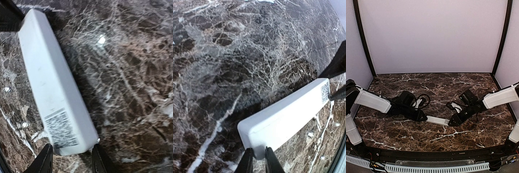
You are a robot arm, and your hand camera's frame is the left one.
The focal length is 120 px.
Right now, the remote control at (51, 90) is 5 cm from the gripper tips.
